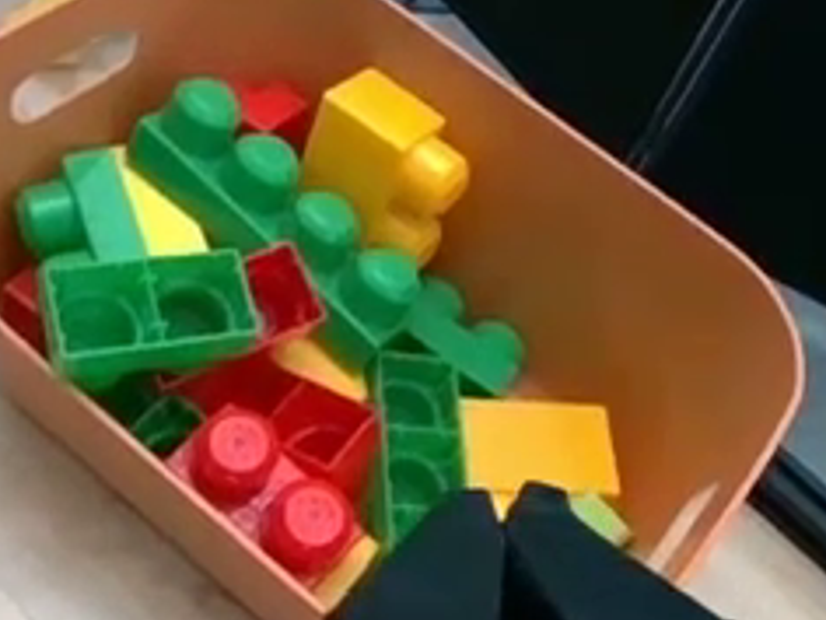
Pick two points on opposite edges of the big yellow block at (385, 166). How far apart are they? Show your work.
Real size ~ 6.2 cm
Endpoints: (315, 113), (446, 212)
Apparent size = sqrt((446 - 315)**2 + (212 - 113)**2) = 164 px
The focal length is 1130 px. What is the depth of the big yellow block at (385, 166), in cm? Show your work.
Distance = focal length * real size / apparent size = 1130 * 6.2 / 164 = 42.7 cm
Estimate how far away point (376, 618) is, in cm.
7.5
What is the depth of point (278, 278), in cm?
40.5
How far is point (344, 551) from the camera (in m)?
0.366
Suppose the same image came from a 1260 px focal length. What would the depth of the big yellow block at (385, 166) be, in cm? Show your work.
Distance = focal length * real size / apparent size = 1260 * 6.2 / 164 = 47.6 cm
